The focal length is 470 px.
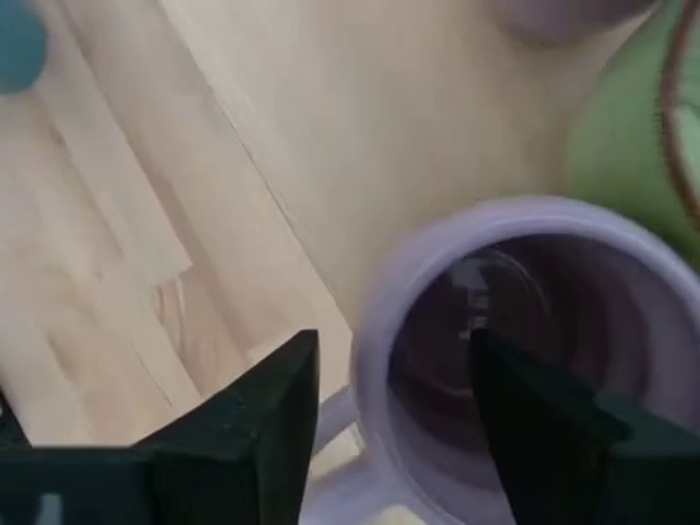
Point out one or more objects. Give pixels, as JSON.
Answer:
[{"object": "ribbed lilac mug", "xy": [619, 324]}]

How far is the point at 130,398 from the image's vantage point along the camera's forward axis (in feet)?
1.242

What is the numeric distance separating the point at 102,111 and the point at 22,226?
0.371ft

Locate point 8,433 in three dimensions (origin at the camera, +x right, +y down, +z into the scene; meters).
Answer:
(-0.278, 0.140, 0.386)

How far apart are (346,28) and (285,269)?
0.195m

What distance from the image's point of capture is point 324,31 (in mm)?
209

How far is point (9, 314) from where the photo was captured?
38.4cm

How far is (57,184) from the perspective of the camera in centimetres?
37.6

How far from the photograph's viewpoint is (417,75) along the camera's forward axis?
206mm

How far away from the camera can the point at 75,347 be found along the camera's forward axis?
0.381 metres

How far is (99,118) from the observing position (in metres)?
0.371

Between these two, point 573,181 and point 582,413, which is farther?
point 573,181

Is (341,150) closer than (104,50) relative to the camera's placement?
Yes

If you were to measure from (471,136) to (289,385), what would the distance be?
16.2 centimetres

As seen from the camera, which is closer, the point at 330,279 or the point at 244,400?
the point at 244,400

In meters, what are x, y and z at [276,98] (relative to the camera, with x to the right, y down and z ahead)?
(-0.033, -0.073, 0.212)

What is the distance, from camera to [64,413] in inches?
15.10
